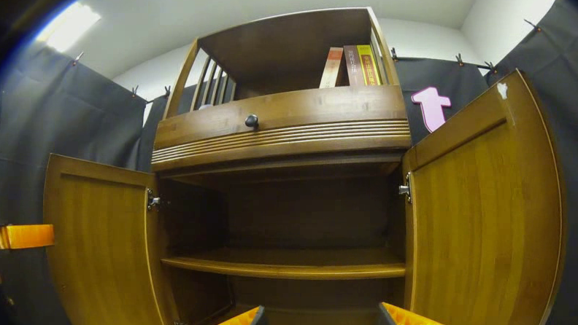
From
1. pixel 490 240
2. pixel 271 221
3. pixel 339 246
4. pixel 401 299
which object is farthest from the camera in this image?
pixel 271 221

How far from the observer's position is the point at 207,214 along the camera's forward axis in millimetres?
718

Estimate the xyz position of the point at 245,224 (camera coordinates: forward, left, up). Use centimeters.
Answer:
(83.3, 16.6, -25.8)

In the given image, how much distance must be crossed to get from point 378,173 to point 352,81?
0.31 m

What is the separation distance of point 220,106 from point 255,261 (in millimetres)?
413

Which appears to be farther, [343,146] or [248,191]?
[248,191]

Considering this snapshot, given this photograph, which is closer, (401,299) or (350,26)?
(401,299)

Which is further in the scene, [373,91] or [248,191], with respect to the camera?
[248,191]

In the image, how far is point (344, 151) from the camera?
404 millimetres

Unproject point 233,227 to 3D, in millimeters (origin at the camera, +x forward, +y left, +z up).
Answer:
(841, 217, -274)

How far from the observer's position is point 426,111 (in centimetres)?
91.6

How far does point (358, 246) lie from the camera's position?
0.69 meters

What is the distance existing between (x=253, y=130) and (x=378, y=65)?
45.1 cm

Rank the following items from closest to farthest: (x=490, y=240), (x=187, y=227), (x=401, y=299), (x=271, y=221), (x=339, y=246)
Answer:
1. (x=490, y=240)
2. (x=401, y=299)
3. (x=187, y=227)
4. (x=339, y=246)
5. (x=271, y=221)

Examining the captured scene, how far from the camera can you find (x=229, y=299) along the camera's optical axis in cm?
73.4

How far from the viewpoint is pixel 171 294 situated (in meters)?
0.46

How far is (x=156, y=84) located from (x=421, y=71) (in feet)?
5.19

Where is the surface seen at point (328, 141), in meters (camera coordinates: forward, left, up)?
(0.408, -0.068, 0.044)

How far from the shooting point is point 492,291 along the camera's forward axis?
4.44 inches

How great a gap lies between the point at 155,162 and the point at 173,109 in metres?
0.18

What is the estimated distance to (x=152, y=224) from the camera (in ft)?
1.55

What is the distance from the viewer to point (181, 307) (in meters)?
0.48

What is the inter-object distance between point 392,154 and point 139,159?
119.8 centimetres
